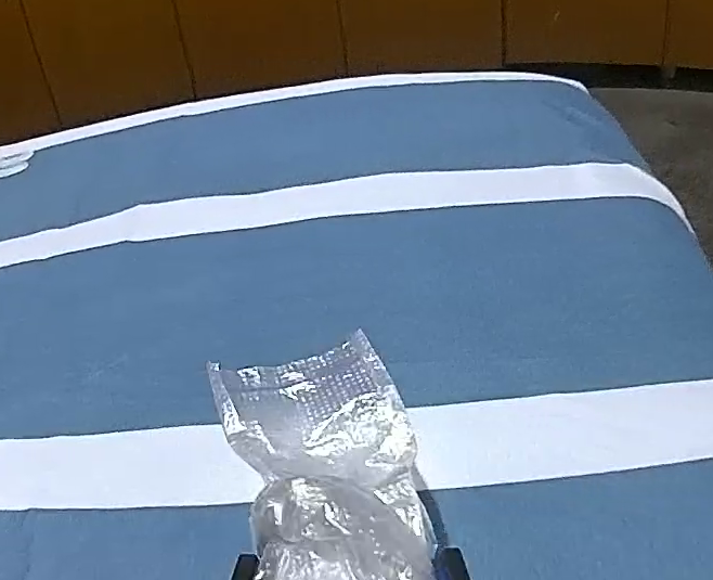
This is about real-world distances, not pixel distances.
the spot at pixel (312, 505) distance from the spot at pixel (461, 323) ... 11.1 centimetres
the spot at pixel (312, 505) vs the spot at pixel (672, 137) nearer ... the spot at pixel (312, 505)
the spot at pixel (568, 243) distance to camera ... 23.8 centimetres
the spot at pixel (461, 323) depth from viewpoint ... 20.9 centimetres
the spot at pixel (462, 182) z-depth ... 27.7 centimetres
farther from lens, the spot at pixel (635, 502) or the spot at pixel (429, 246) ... the spot at pixel (429, 246)
